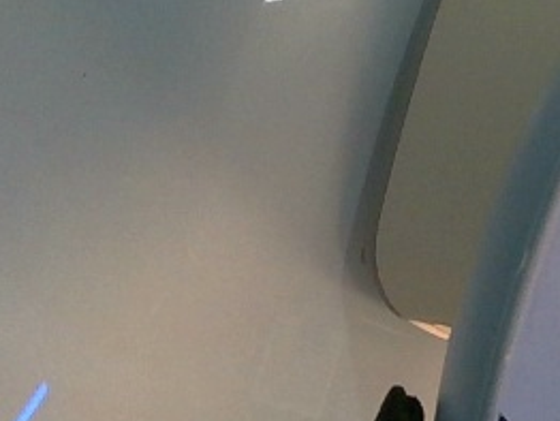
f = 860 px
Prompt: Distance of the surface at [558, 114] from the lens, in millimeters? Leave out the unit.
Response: 83

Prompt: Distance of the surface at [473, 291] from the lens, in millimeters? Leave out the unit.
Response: 87

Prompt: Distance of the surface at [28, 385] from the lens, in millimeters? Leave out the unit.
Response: 357

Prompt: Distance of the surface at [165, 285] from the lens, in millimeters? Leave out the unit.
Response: 390

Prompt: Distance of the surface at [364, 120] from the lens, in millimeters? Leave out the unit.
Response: 450

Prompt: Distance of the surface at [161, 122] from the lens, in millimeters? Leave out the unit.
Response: 389

